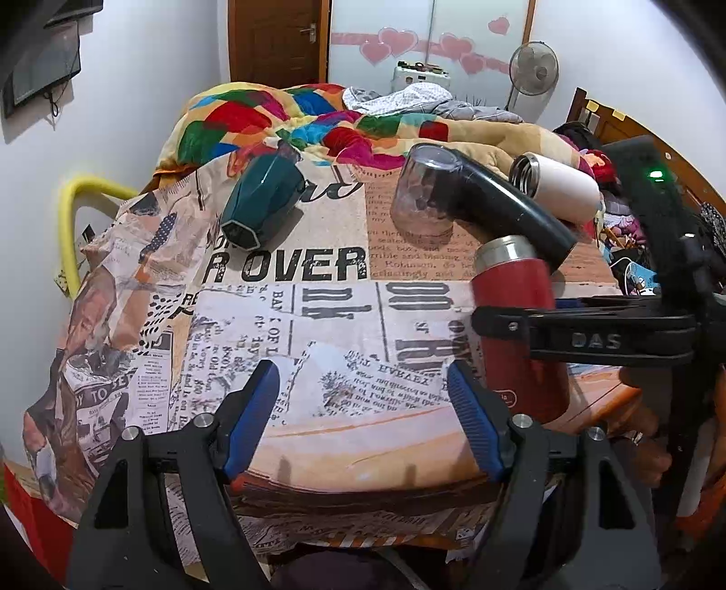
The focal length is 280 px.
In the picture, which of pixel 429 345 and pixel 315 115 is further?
pixel 315 115

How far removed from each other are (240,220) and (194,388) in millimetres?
150

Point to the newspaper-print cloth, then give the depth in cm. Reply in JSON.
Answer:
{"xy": [317, 326], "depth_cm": 22.1}

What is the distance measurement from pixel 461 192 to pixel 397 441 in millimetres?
263

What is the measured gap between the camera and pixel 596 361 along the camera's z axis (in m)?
0.08

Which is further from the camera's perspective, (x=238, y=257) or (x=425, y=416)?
(x=238, y=257)

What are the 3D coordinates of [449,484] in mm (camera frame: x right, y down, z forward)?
(64, 144, 166)

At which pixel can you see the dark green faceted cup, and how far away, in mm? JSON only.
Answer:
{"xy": [261, 208], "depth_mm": 240}

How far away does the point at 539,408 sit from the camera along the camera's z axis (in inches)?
5.23

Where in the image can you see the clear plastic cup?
[424,194]

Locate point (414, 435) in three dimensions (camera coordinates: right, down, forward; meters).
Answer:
(0.035, 0.099, 0.173)

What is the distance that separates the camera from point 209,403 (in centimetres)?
17.5

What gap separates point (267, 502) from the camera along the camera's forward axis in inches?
6.59

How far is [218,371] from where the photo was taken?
0.19 m

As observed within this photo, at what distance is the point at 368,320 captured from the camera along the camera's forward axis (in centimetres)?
22.6

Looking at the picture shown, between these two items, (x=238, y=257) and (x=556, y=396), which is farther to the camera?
(x=238, y=257)

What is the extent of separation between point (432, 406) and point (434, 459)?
39 millimetres

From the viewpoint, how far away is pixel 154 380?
217 mm

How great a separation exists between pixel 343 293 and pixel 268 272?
76mm

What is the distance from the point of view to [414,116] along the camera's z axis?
2.281 ft
